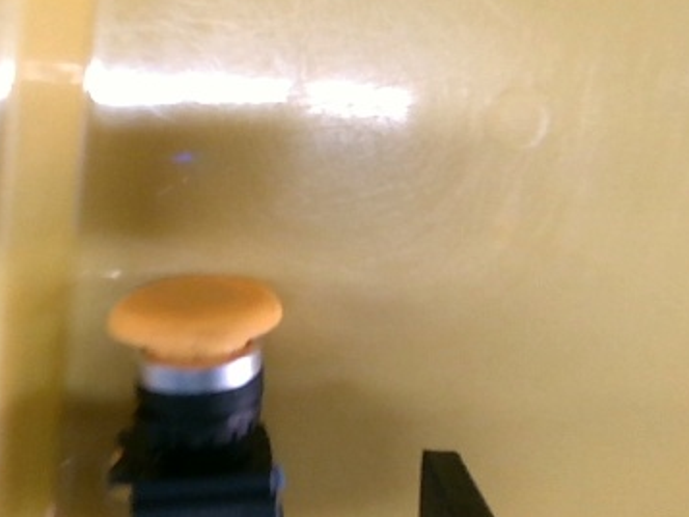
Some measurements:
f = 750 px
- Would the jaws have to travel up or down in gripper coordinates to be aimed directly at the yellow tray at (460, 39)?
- It's up in the gripper's frame.
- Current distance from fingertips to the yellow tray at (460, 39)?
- Close to 0.119 meters.
